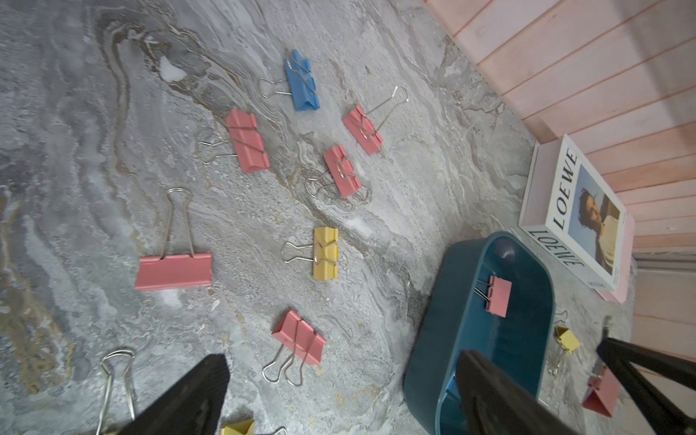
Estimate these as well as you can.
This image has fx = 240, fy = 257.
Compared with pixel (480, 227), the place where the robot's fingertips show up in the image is lower.
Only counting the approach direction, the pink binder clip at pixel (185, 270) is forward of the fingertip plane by 3.9 inches.
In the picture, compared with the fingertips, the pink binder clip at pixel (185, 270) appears higher.
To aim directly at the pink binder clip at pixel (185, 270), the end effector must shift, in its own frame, down.
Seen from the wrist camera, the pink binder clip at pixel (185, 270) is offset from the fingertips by 5.0 inches to the left.
